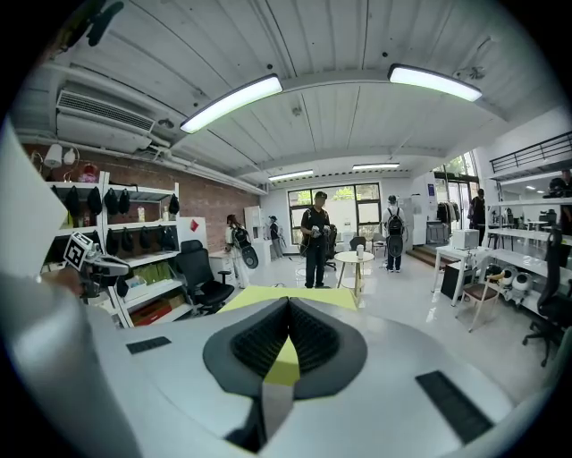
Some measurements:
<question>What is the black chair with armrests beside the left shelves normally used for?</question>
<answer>sitting</answer>
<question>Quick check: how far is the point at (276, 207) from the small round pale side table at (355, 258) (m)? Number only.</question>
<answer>5.7</answer>
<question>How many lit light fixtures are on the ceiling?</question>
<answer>four</answer>
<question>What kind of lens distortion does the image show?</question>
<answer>strong fisheye distortion</answer>
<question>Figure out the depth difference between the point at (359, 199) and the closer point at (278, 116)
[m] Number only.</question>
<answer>4.2</answer>
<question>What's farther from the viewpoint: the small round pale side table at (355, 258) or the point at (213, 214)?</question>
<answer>point at (213, 214)</answer>
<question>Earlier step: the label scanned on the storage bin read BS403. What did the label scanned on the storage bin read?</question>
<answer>BS403</answer>
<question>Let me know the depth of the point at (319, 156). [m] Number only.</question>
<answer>3.9</answer>
